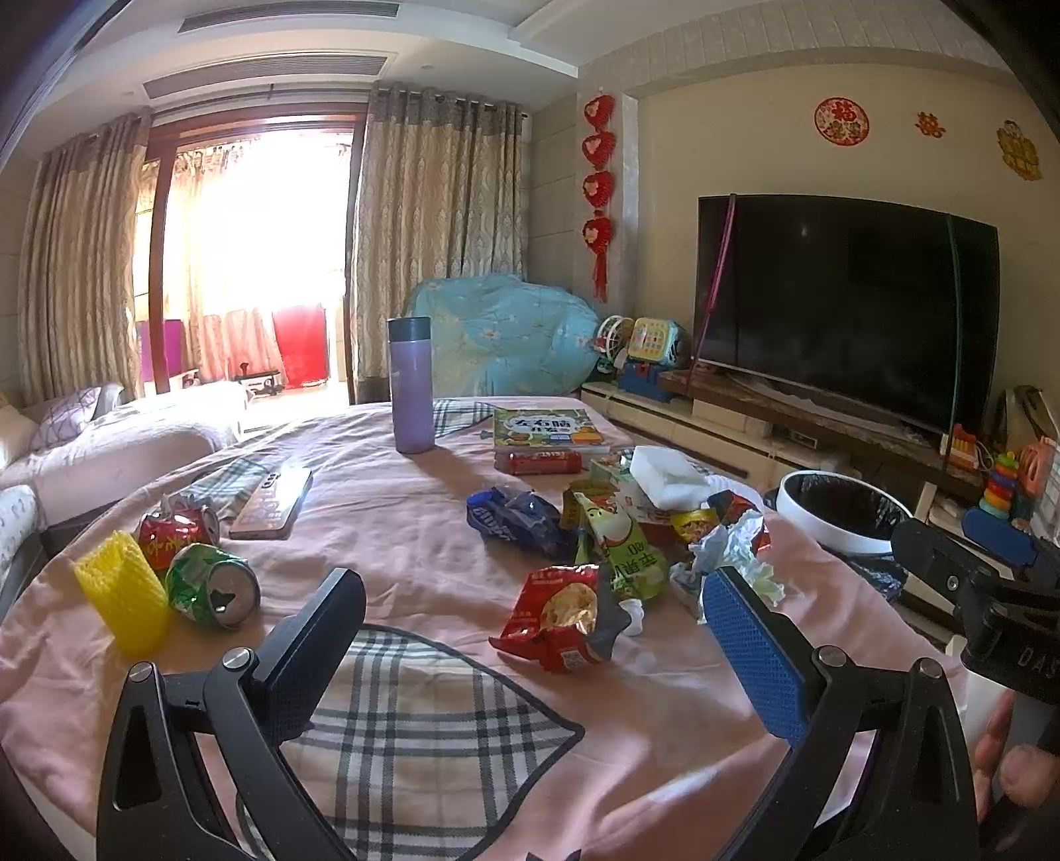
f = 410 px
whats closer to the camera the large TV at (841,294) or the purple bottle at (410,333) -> the purple bottle
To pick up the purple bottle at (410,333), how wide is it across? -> 0.060 metres wide.
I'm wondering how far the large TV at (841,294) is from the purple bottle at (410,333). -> Somewhere around 1.272 metres.
